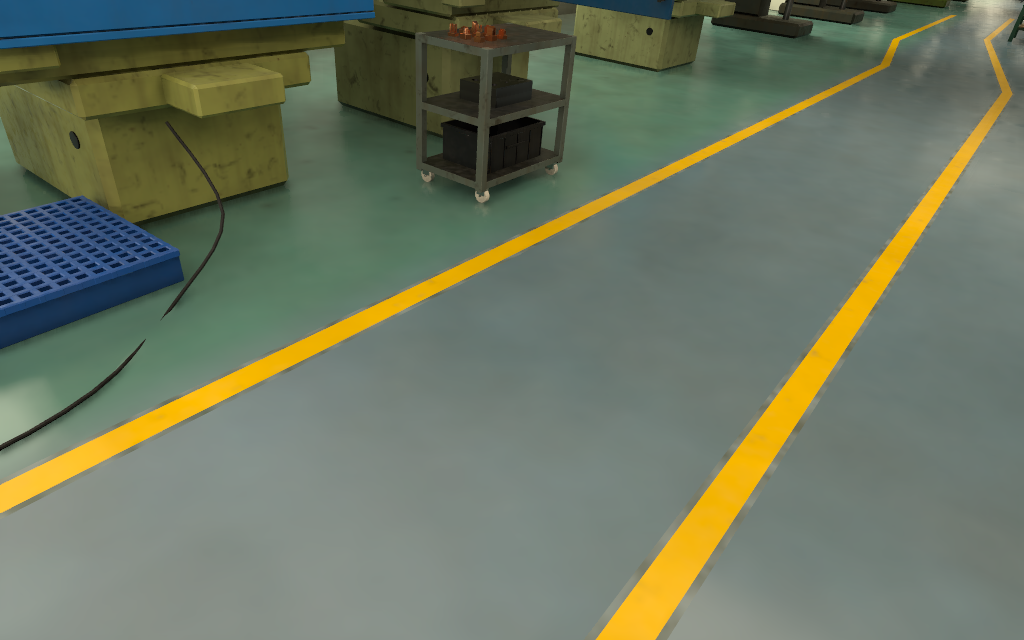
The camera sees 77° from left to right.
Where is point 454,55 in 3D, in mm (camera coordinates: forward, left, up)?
(3230, 288, 1324)

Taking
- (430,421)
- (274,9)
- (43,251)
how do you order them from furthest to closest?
(274,9)
(43,251)
(430,421)

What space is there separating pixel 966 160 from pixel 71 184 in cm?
457.6

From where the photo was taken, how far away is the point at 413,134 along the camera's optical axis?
348.2 centimetres

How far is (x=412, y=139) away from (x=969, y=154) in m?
3.365

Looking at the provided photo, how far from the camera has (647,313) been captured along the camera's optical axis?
207.4 centimetres

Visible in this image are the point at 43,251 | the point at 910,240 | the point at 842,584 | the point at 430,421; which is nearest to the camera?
the point at 842,584

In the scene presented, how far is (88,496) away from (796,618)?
4.594 feet

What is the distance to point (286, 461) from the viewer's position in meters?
1.425

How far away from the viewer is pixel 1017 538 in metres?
1.390

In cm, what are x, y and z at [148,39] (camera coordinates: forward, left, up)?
(200.9, 113.2, 87.3)

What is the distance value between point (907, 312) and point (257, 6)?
2.403m

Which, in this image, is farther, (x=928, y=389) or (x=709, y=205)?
(x=709, y=205)

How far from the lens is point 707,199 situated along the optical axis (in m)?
2.975

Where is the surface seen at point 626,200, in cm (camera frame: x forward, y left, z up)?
(289.2, -51.3, 53.5)

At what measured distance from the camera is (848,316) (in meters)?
2.150

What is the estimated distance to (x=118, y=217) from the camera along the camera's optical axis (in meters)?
2.125

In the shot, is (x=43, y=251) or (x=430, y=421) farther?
(x=43, y=251)

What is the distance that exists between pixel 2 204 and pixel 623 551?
2.556 meters

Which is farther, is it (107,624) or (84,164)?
(84,164)

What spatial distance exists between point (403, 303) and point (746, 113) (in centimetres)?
337.3

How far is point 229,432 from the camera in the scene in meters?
1.488

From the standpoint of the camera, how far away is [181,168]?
2.348 m
